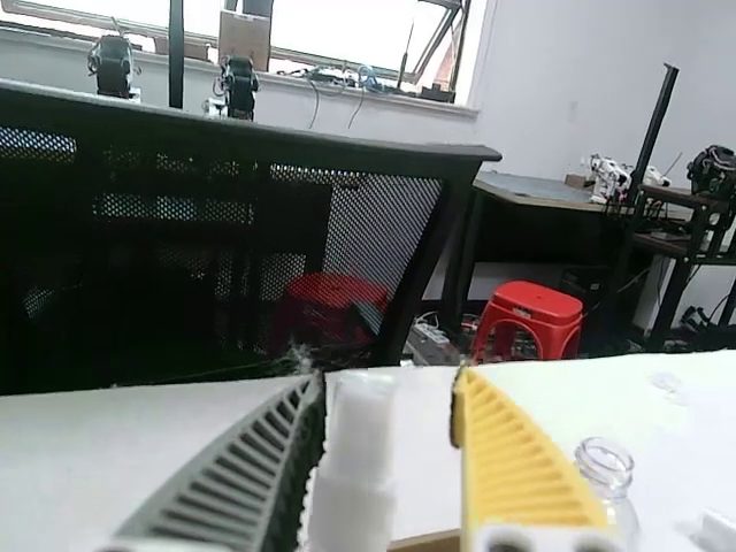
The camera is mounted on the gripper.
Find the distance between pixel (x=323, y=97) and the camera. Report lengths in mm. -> 2330
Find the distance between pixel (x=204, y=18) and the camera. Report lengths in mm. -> 2100
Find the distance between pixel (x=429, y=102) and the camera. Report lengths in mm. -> 2454
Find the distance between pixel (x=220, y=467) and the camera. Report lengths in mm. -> 90
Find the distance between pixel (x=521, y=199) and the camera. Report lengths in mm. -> 2109
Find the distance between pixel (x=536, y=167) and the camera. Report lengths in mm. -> 2703
